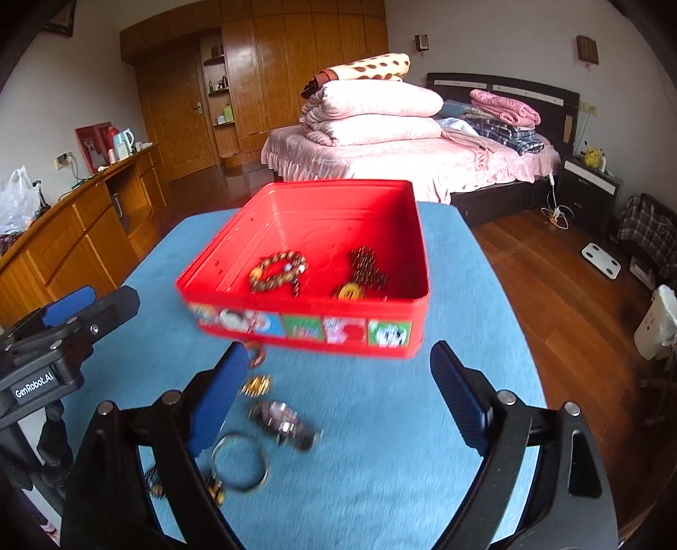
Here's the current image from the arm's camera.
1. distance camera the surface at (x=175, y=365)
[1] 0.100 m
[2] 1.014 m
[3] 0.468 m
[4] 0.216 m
4
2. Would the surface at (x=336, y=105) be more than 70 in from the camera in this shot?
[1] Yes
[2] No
2
